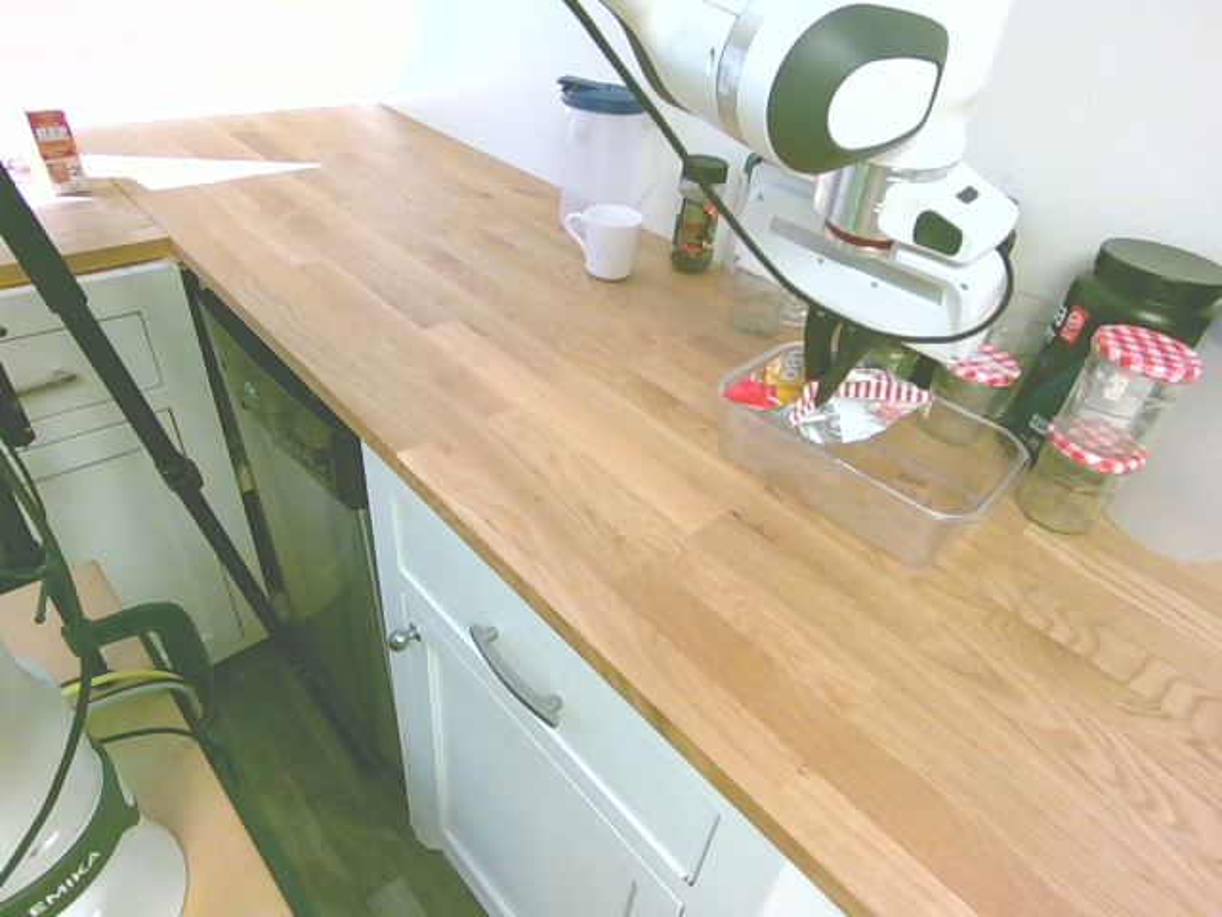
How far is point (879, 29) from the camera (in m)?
0.36
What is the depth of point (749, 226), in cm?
57.5
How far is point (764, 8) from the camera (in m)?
0.38
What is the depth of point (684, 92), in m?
0.45
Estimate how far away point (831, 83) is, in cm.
36.8
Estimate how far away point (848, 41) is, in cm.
36.0
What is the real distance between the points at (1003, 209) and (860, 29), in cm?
17.2
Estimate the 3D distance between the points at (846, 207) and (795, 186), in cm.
6.9
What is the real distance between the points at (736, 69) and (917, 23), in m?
0.09
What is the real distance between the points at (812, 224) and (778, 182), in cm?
4.1
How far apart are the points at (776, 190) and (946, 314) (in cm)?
15.1
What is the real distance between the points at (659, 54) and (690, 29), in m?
0.03
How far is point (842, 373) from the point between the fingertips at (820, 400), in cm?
4.5
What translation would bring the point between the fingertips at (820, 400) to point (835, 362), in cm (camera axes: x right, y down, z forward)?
-0.1, -2.7, -4.5
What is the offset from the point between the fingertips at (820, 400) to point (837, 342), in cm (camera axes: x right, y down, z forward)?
-0.2, -4.0, -5.5
